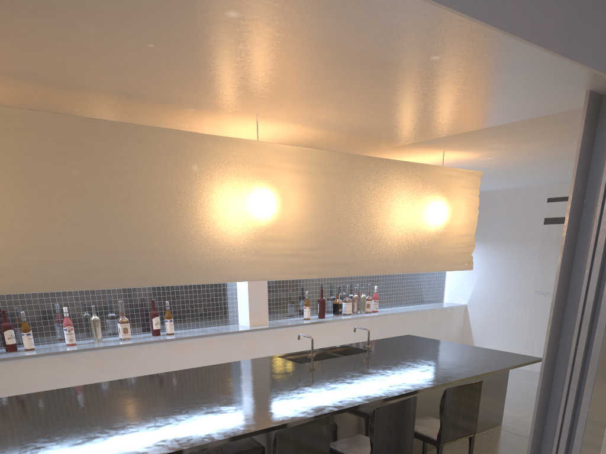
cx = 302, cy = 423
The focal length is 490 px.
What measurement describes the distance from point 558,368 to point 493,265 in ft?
7.81

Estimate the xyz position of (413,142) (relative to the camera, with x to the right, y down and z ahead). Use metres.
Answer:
(0.42, -1.06, 1.84)

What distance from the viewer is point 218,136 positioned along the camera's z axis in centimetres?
143

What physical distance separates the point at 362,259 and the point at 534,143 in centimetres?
80

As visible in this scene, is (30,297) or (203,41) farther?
(30,297)

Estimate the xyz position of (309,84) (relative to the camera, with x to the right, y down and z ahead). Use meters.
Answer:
(0.02, -0.82, 1.18)

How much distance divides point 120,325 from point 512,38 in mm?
1984

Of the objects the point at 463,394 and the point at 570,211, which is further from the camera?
the point at 463,394

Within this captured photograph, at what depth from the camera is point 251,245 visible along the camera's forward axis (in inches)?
62.3

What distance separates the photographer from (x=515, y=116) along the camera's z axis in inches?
58.1

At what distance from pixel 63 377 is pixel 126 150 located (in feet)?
4.07

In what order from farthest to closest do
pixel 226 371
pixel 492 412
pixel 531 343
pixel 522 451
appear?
1. pixel 531 343
2. pixel 492 412
3. pixel 522 451
4. pixel 226 371

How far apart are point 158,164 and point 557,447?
4.70ft

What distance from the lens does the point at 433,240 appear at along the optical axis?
2081mm

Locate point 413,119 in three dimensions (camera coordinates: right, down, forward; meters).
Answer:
(0.34, -0.94, 1.51)

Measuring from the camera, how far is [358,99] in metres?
1.30

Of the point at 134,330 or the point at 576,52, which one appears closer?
the point at 576,52

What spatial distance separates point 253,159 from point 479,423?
1538 mm

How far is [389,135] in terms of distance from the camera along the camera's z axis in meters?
1.72

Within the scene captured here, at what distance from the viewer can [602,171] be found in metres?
1.31

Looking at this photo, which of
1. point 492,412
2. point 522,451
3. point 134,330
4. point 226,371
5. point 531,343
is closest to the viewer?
point 226,371

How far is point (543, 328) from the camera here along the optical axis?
3388 millimetres

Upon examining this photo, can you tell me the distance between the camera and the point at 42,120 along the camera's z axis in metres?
1.17
